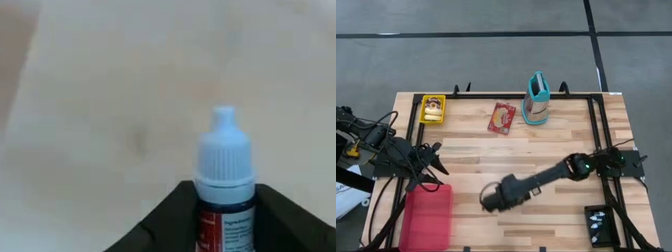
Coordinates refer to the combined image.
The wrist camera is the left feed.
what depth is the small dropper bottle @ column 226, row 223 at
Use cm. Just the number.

8.9

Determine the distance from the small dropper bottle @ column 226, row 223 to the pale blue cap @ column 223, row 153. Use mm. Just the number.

19

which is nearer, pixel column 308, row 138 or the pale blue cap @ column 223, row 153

pale blue cap @ column 223, row 153

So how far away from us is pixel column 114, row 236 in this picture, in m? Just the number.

0.152

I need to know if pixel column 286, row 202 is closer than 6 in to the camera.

Yes.

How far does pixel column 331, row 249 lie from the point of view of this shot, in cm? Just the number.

6.2

